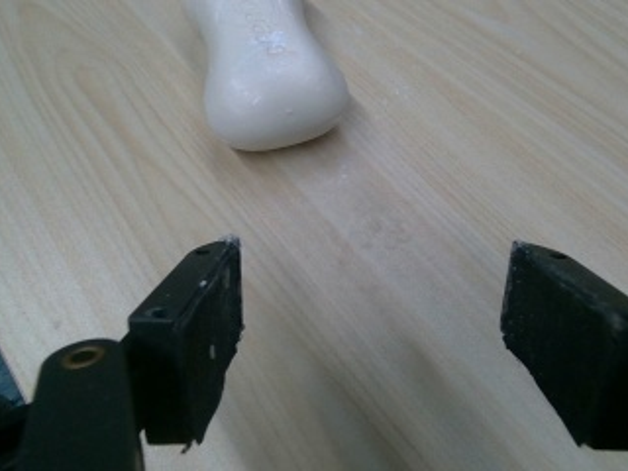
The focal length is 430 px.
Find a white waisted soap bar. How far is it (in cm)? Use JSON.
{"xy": [275, 87], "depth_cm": 14.1}
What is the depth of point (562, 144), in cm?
17.3
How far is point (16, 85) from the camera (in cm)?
17.8
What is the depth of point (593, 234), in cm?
15.8
